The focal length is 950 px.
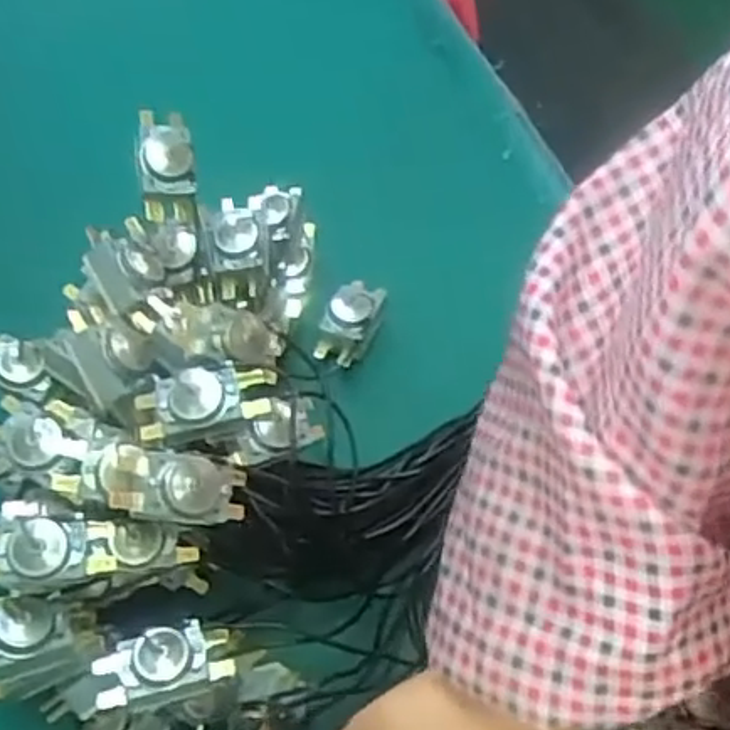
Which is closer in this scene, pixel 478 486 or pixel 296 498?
pixel 478 486

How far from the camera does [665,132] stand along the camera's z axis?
36.6 centimetres

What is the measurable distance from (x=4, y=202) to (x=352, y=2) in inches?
13.77

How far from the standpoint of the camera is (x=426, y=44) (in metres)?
0.686

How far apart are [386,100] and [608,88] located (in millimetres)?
1081

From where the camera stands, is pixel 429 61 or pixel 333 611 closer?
pixel 333 611

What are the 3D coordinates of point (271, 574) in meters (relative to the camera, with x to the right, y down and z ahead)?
(-0.046, 0.103, 0.469)

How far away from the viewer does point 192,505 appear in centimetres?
39.5

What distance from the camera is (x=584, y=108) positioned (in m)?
1.685

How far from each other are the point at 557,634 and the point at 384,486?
0.156 m

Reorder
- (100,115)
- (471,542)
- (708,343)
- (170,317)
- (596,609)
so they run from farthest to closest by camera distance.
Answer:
1. (100,115)
2. (170,317)
3. (471,542)
4. (596,609)
5. (708,343)

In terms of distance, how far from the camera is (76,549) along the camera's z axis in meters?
0.410

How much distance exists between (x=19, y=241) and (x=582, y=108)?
1148 millimetres

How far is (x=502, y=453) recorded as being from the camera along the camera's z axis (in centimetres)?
38.0

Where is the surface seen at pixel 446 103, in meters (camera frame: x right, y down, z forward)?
(0.060, -0.192, 0.695)

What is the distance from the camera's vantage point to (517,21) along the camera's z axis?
163.6 cm

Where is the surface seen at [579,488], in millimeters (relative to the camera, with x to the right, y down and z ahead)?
(75, 43, 331)

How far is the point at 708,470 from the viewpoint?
30.9 centimetres

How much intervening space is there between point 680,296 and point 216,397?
8.83 inches

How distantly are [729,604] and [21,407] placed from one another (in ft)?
1.027

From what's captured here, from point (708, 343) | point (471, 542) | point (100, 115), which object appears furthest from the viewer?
point (100, 115)

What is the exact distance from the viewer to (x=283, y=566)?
467mm
